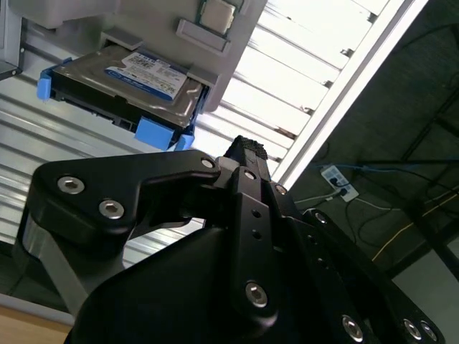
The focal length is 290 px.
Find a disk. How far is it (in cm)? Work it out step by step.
Pixel: (137, 79)
Edges: (70, 62), (193, 113)
Span in pixels = √((193 - 70)² + (113 - 62)²) = 133 px
Actual span ≈ 10.1 cm
Depth = focal length × actual span / span in pixels = 290 × 10.1 / 133 = 22.0 cm
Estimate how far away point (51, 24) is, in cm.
19.3
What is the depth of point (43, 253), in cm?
7.3
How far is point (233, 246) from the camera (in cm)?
7.5
